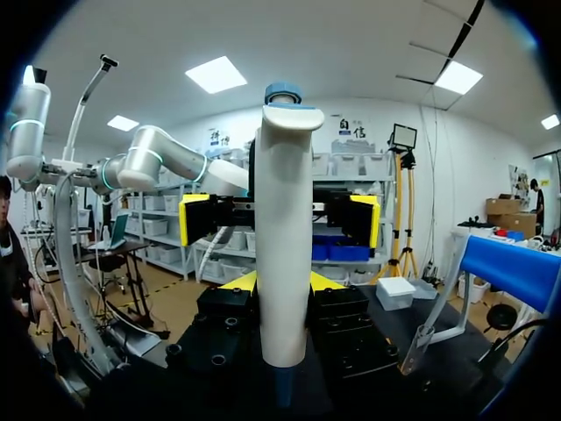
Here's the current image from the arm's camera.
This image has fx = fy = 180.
Estimate depth: the surface at (228, 143). Round it.
266 cm.
depth of the surface at (357, 282)
Round it.
177 cm.
Estimate depth: the surface at (394, 102). Round it.
207 cm.
How far does the surface at (384, 236) lie from the point of view of this shot? Round it.
202 cm.
Any idea how far the surface at (228, 143) is from the surface at (386, 143)? Round it.
230 cm.
The surface at (386, 143) is how far from the camera? Round it.
212 cm.
